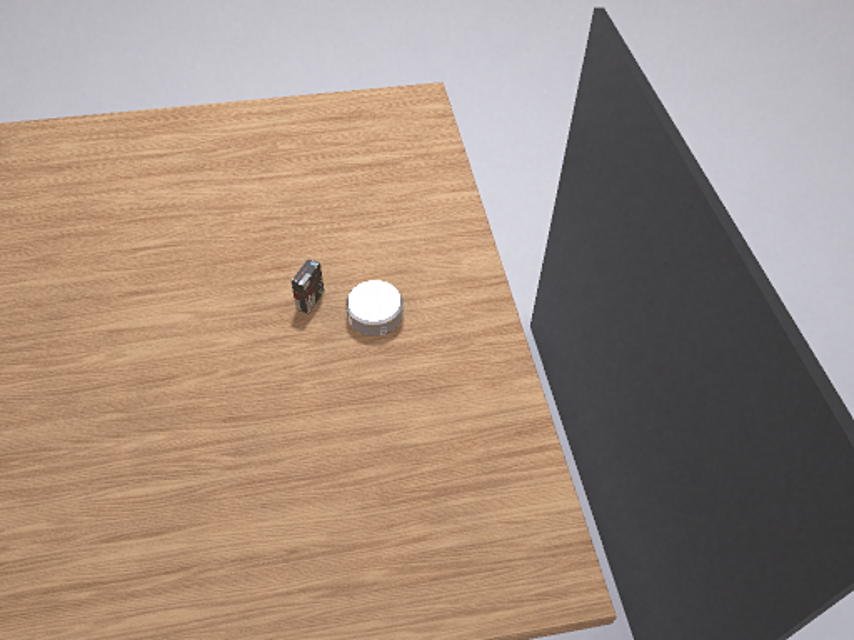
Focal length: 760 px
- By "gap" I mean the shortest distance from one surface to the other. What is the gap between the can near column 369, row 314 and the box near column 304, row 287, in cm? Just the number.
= 4.9
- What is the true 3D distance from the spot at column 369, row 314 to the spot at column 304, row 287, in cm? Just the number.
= 10.2
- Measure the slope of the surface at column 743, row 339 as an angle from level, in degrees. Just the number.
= 90
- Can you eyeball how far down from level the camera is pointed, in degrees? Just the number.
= 52
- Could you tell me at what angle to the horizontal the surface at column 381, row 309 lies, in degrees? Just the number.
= 1
